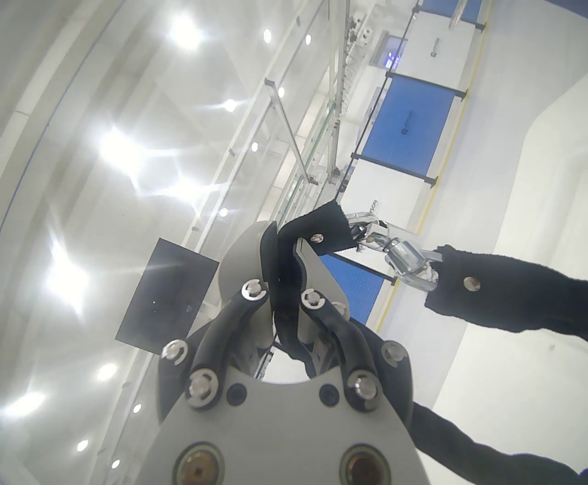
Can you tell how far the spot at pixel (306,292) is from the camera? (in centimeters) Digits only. 9.3
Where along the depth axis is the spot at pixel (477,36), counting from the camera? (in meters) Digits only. 2.859
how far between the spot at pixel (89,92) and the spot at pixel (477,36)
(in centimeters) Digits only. 555.5
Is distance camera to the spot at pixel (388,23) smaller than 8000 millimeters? yes
